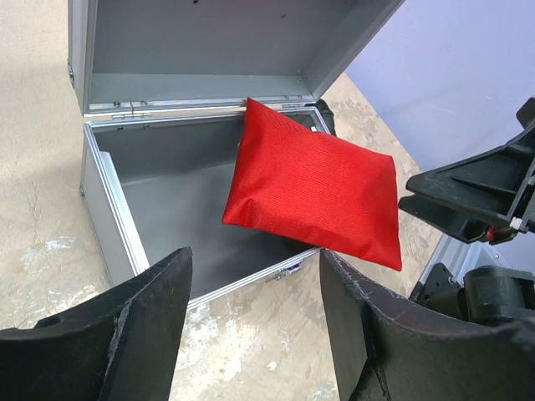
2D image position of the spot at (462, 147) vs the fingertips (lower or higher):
Higher.
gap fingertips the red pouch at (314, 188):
15.7 centimeters.
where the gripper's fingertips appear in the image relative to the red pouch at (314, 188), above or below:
Below.
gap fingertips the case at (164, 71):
21.5 centimeters.
